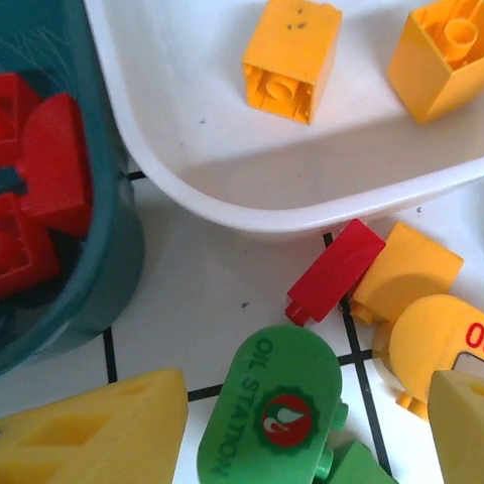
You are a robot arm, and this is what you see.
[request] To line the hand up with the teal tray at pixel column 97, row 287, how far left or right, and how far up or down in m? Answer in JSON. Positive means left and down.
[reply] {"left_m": 0.059, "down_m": -0.012}
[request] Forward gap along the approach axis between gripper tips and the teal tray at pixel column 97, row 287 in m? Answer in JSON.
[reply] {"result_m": 0.025}
